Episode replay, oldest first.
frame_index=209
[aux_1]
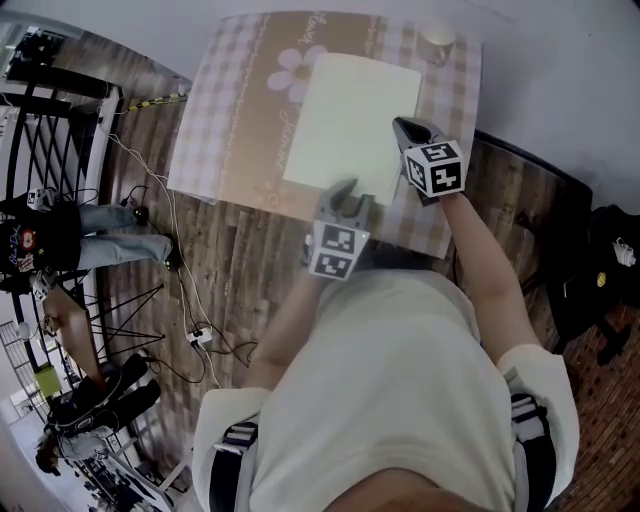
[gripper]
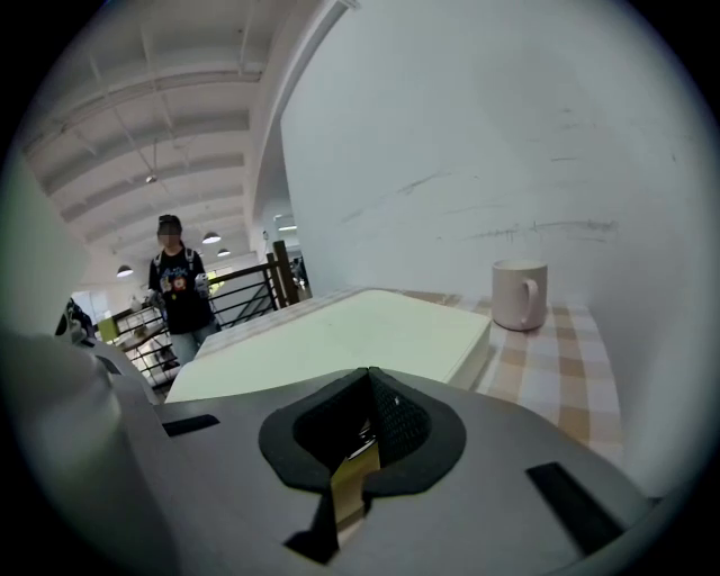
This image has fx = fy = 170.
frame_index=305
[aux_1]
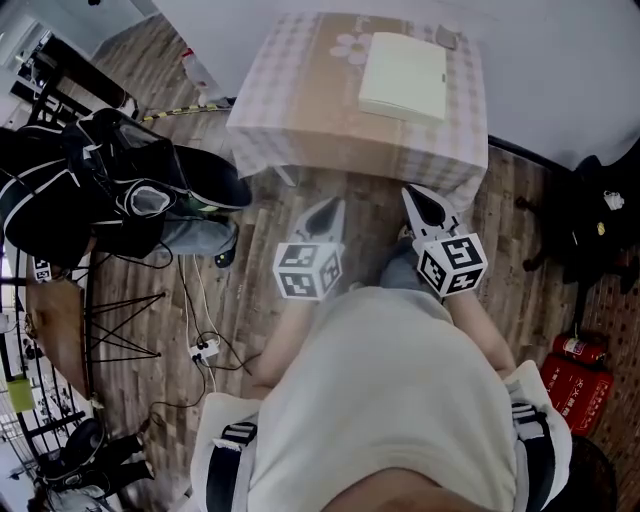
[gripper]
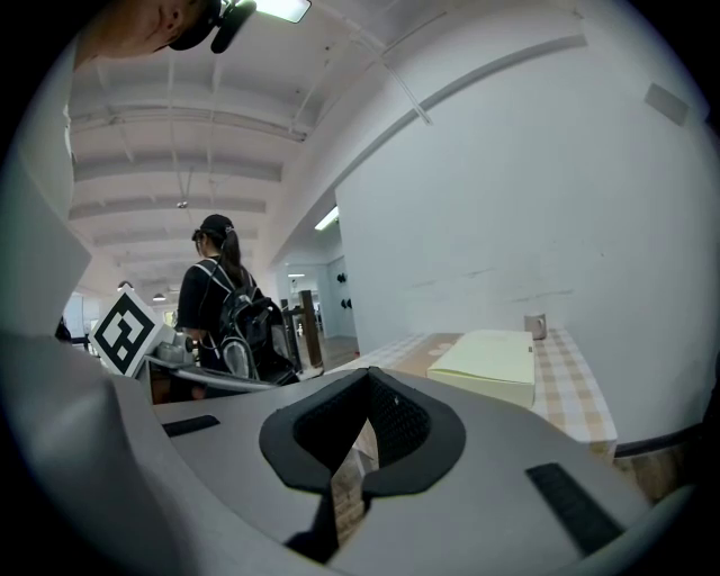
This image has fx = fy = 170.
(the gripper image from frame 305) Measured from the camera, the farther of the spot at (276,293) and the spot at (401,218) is the spot at (276,293).
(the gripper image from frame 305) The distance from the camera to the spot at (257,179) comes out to 265.7cm.
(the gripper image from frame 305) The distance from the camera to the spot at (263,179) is 264.3cm.
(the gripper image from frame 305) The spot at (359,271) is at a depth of 135.3cm.
